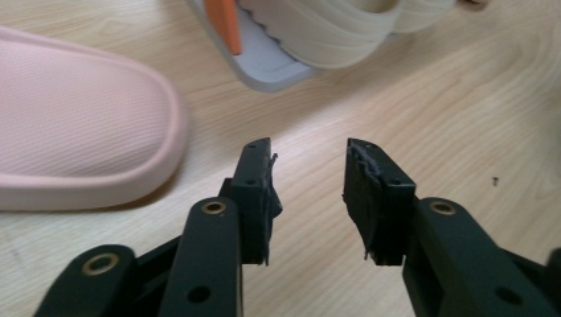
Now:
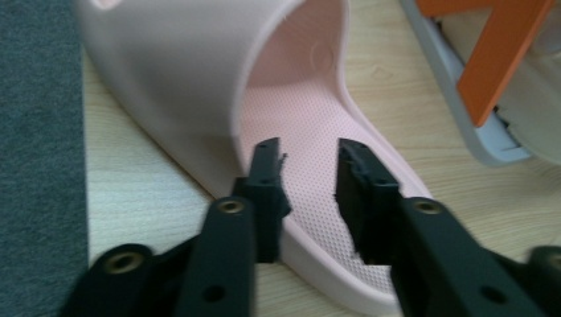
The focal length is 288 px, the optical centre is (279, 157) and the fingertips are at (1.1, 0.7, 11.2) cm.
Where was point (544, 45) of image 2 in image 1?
out of view
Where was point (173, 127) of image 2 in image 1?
out of view
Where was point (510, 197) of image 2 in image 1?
[295, 117]
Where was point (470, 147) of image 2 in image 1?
[241, 78]
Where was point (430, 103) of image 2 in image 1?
[187, 44]
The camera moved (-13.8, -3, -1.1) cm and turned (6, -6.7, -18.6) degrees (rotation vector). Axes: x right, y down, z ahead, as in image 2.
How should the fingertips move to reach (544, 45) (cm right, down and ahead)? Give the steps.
In image 1: out of view, so can't triangulate
Depth by eye ≈ 19.2 cm
Right of the camera ≈ 17.9 cm
Down from the camera ≈ -7.6 cm
Offset = (right, down, depth) − fingertips = (17.9, -7.6, 19.2) − (1.1, 0.7, 11.2) = (16.8, -8.3, 8.0) cm
Would closing now pinch that exact spot? no
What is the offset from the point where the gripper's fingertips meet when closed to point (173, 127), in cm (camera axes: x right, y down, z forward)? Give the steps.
In image 1: out of view, so can't triangulate
Depth by eye ≈ 13.0 cm
Right of the camera = (x − centre x) × depth / focal length = (173 − 279) × 13.0 / 288 = -4.8 cm
Down from the camera = (y − centre y) × depth / focal length = (127 − 157) × 13.0 / 288 = -1.4 cm
Offset = (right, down, depth) − fingertips = (-4.8, -1.4, 13.0) − (1.1, 0.7, 11.2) = (-5.9, -2.1, 1.8) cm
Would closing now pinch that exact spot? no
